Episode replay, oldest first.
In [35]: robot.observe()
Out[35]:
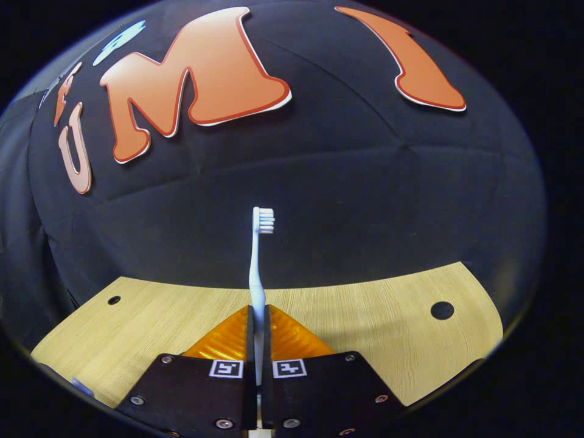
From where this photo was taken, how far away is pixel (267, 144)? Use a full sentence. Measured from the camera, pixel (267, 144) is 25.9 cm away.
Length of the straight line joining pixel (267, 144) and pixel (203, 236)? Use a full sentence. Between pixel (267, 144) and pixel (203, 236), the distance is 24.3 cm.
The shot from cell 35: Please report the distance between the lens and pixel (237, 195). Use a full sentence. Pixel (237, 195) is at a depth of 30.7 cm.
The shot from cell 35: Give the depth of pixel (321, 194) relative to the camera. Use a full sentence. The scene depth at pixel (321, 194) is 29.4 cm.
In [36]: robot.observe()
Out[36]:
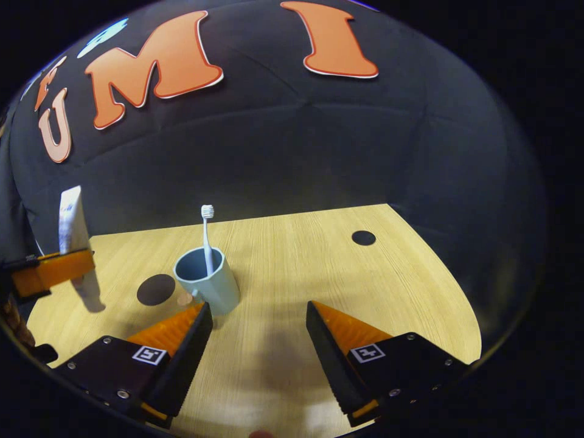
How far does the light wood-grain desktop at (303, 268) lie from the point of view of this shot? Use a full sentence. The range from the camera to the light wood-grain desktop at (303, 268) is 35.0 cm.
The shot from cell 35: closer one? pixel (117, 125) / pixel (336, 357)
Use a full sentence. Looking at pixel (117, 125) and pixel (336, 357), the camera sits closer to pixel (336, 357).
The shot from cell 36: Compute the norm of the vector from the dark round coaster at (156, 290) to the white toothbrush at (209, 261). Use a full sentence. The distance separating the dark round coaster at (156, 290) and the white toothbrush at (209, 261) is roughly 18.5 cm.
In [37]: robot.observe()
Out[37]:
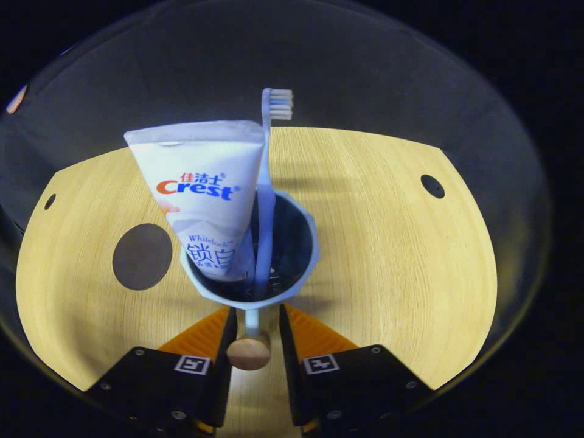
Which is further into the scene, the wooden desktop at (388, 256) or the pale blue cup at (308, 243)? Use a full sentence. Out of the wooden desktop at (388, 256) and the pale blue cup at (308, 243), the one further from the camera is the wooden desktop.
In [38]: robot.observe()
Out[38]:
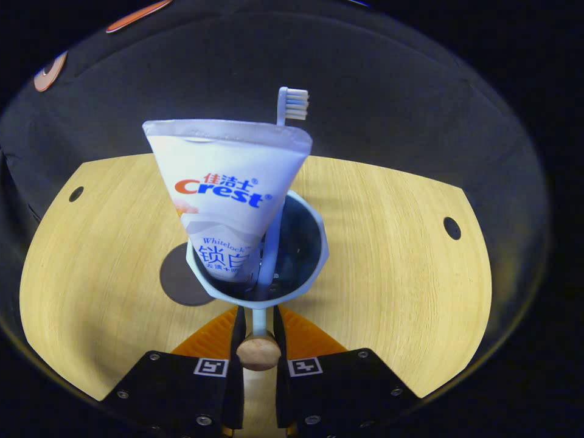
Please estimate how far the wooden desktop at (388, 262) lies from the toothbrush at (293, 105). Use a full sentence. Between the wooden desktop at (388, 262) and the toothbrush at (293, 105), the distance is 25.2 cm.
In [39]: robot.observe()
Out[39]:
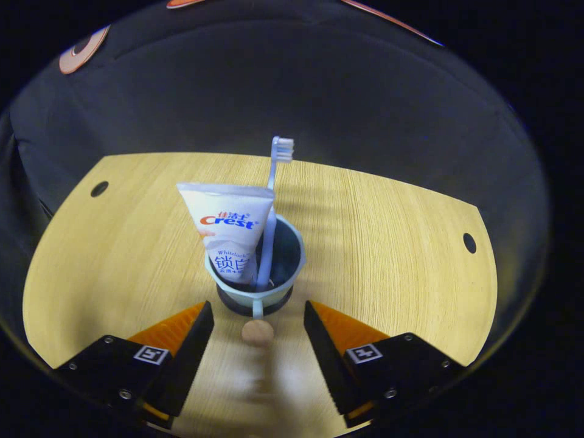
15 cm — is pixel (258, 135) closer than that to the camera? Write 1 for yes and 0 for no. 0
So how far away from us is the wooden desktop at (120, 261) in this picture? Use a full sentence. In this image, the depth of the wooden desktop at (120, 261) is roughly 22.1 cm.
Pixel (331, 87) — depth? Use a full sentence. Pixel (331, 87) is at a depth of 23.7 cm.
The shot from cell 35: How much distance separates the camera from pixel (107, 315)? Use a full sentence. The depth of pixel (107, 315) is 29.4 cm.
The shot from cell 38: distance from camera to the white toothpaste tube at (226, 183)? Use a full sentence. The distance from the camera to the white toothpaste tube at (226, 183) comes out to 5.3 cm.
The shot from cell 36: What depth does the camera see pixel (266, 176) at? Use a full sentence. The image puts pixel (266, 176) at a depth of 44.2 cm.
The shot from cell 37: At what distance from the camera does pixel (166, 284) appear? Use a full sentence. The z-distance from the camera to pixel (166, 284) is 16.7 cm.
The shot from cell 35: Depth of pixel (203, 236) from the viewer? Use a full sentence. Measured from the camera, pixel (203, 236) is 36.4 cm away.
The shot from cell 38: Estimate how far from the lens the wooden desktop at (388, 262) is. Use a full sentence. From the look of it, the wooden desktop at (388, 262) is 25.0 cm from the camera.
